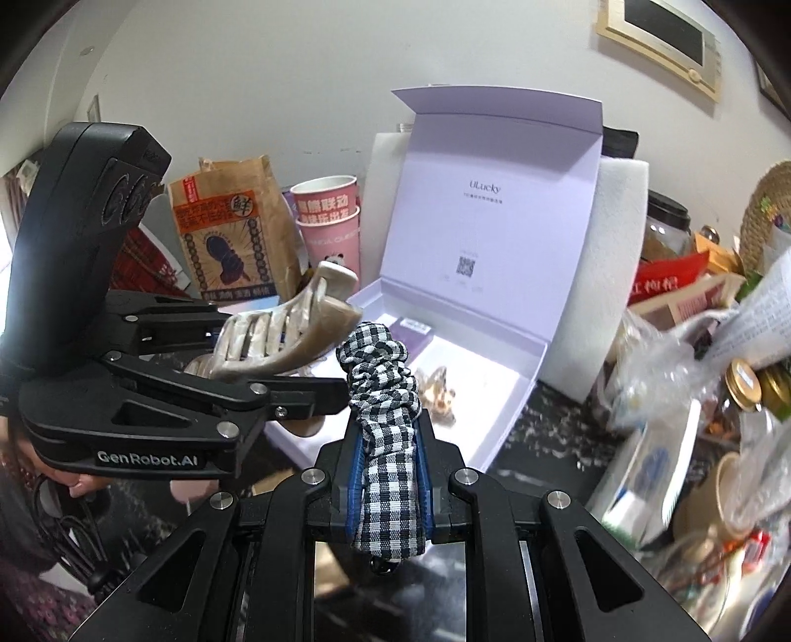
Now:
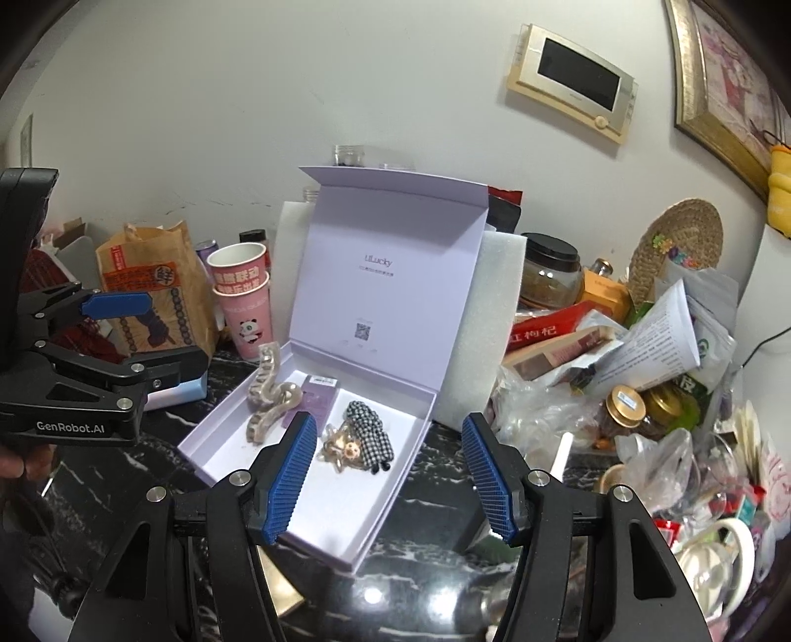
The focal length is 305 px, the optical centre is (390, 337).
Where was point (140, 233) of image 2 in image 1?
[216, 166]
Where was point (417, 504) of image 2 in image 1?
[511, 478]
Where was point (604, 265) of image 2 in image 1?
[711, 233]
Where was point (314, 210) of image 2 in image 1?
[410, 138]
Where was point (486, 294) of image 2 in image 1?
[607, 227]
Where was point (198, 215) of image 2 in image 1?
[283, 165]
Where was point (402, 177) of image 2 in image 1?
[508, 94]
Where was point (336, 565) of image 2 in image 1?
hidden
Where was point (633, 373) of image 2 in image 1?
[751, 345]
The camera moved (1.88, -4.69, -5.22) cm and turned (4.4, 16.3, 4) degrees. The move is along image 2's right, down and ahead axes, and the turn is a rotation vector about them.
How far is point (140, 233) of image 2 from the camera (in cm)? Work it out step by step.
Match in image 1: (216, 166)
Lens distortion: too large to triangulate
Depth ≈ 32.0 cm
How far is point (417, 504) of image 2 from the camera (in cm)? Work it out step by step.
Match in image 1: (511, 478)
Lens distortion: too large to triangulate
Depth ≈ 30.3 cm
